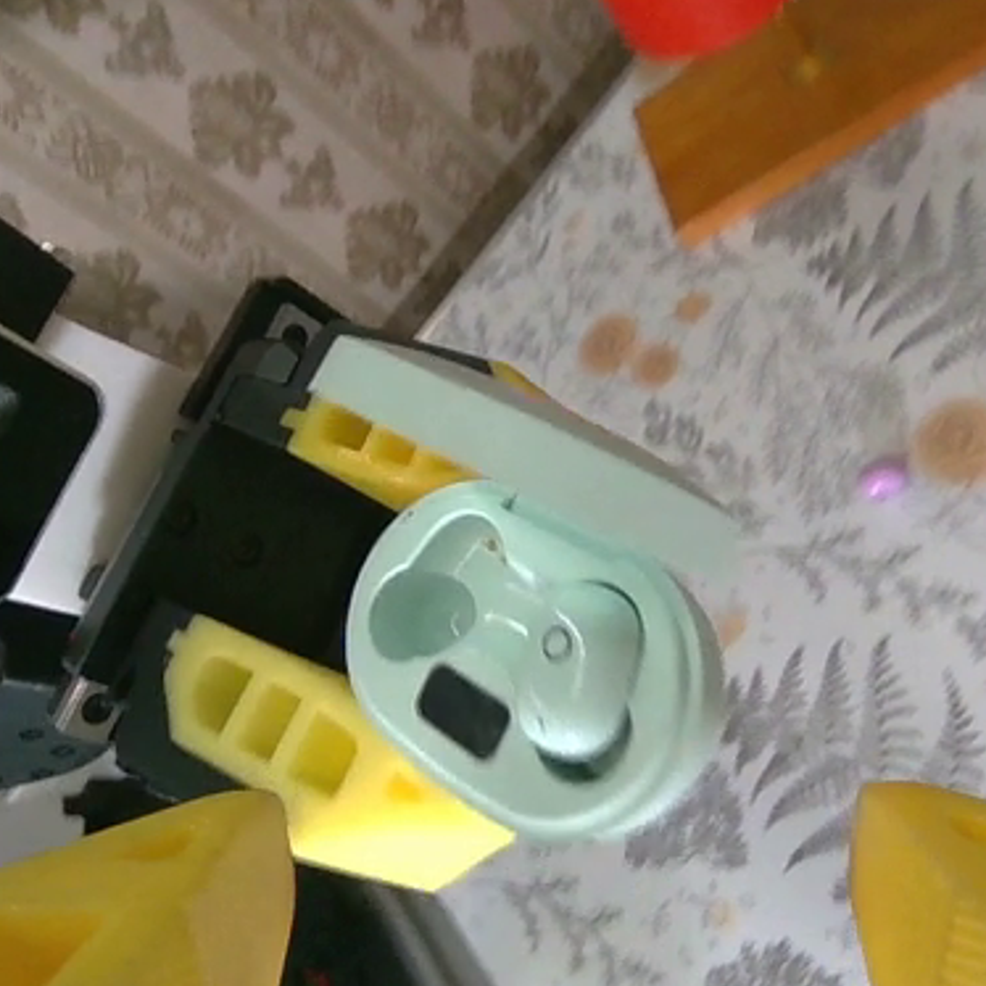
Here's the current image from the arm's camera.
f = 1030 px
**Question:** Tell me the distance from the camera to the pale earbud. Round it. Tell me briefly.
**Answer:** 0.13 meters, roughly.

**Question:** pointing line of jaws within 0.02 meters of the pale earbud
**Answer:** Yep

